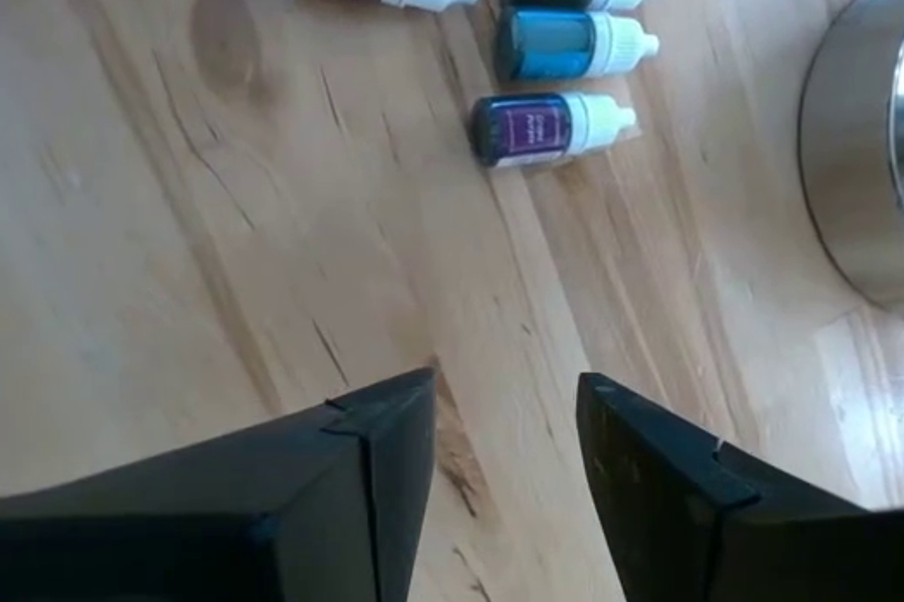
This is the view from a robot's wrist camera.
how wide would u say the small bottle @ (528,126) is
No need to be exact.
17 millimetres.
